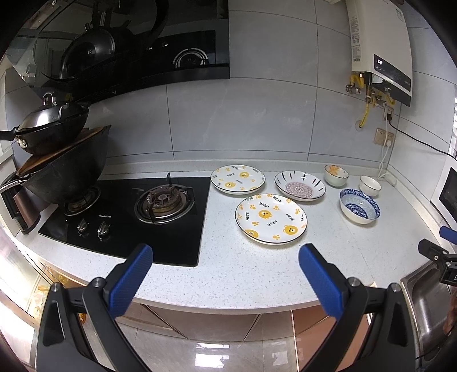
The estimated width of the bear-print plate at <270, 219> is 8.0 inches.
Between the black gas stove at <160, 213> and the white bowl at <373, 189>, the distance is 31.2 inches.
